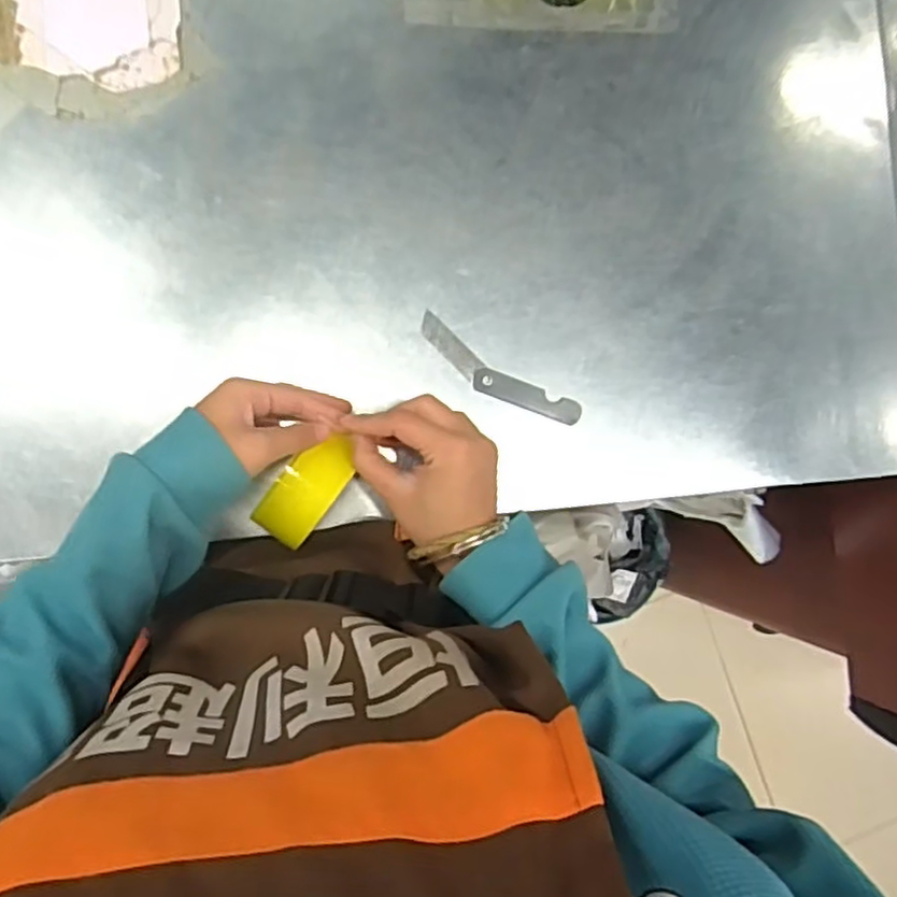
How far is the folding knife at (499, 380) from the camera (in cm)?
55.7
